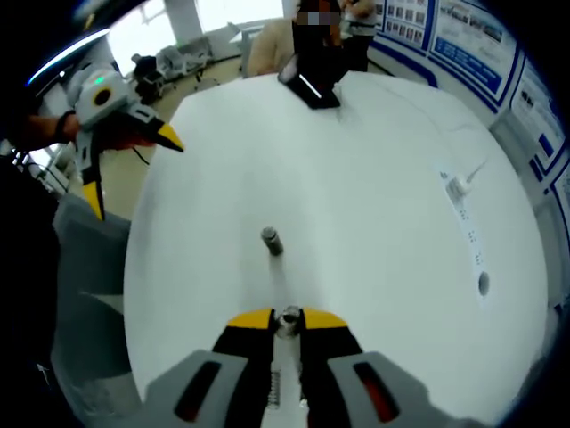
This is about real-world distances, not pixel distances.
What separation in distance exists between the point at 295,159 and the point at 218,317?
0.811 feet

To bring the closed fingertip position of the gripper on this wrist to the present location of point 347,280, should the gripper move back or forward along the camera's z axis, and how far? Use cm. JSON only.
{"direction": "forward", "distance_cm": 7.3}

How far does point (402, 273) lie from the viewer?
0.638 ft

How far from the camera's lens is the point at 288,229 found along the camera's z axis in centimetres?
23.1

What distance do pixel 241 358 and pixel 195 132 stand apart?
1.383ft

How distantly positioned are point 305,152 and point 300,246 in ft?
0.505

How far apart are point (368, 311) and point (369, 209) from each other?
0.131 metres

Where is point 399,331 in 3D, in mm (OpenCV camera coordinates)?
(132, 131, 164)

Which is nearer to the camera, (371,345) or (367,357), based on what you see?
(367,357)

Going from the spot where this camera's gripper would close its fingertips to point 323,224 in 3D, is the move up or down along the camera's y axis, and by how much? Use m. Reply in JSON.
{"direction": "up", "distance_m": 0.058}

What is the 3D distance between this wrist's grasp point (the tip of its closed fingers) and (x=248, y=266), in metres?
0.102

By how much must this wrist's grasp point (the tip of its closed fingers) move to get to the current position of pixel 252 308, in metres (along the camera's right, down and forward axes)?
(-0.044, 0.037, 0.067)

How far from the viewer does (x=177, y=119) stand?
1.265 feet

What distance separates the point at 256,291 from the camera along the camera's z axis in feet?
0.658

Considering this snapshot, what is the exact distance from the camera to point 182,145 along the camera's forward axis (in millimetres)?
202

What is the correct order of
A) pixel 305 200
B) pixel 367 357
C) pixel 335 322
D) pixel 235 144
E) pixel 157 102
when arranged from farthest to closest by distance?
pixel 157 102, pixel 235 144, pixel 305 200, pixel 335 322, pixel 367 357

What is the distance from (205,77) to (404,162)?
11.891ft

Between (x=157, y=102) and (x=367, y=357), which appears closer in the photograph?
(x=367, y=357)

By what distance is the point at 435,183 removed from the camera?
0.810ft

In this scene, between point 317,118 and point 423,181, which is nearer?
point 423,181

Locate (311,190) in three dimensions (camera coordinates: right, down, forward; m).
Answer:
(0.032, -0.042, 0.253)

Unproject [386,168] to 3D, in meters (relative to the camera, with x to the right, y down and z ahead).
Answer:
(0.157, -0.083, 0.263)

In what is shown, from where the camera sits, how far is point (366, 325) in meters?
0.174

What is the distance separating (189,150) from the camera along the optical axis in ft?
1.035

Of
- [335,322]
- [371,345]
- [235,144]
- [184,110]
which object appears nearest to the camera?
[335,322]

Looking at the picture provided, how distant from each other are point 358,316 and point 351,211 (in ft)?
0.433

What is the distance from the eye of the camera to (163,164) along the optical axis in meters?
0.308
